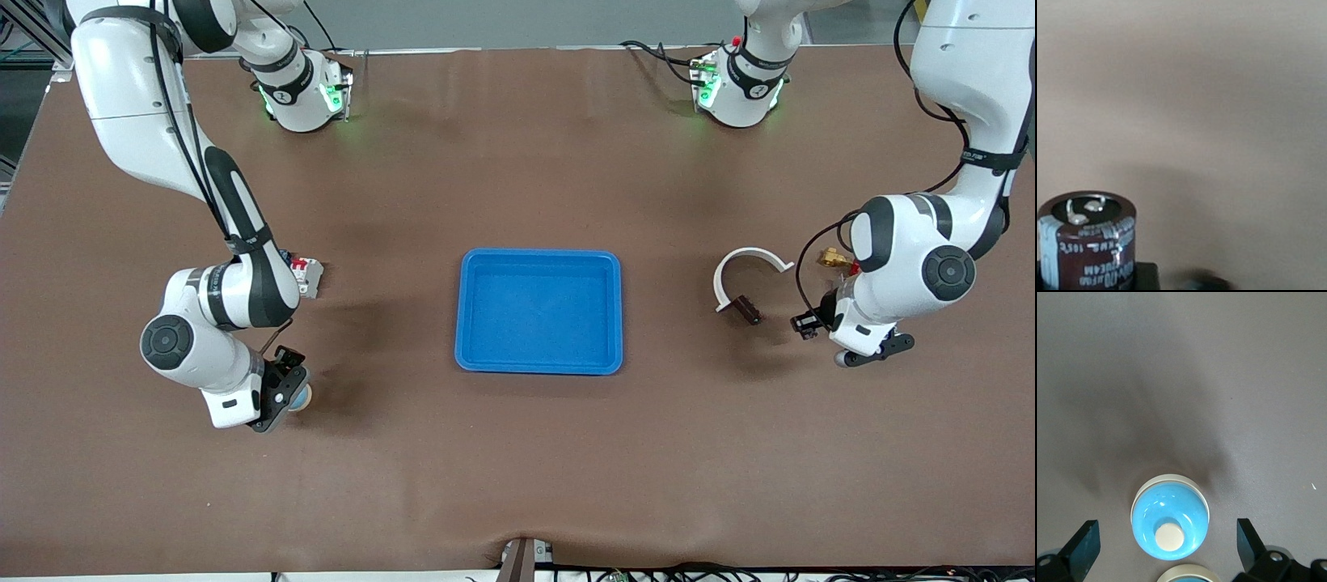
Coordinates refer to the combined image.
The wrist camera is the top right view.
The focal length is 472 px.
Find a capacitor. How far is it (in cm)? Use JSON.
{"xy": [1087, 278], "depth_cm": 13.6}
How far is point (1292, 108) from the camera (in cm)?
21.1
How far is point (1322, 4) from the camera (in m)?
0.199
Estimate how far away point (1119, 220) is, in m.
0.140
